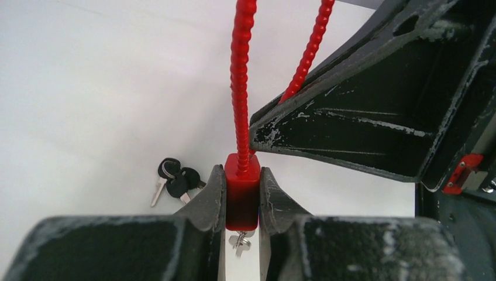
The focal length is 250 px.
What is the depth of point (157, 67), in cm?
36.9
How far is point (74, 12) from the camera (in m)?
0.439
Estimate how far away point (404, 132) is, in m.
0.107
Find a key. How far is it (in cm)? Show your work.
Pixel: (176, 185)
Edges: (171, 196), (187, 184)
Span in pixels = √((187 - 171)² + (196 - 184)²) = 20 px
True span ≈ 2.0 cm
Depth = focal length × true span / span in pixels = 250 × 2.0 / 20 = 25.0 cm
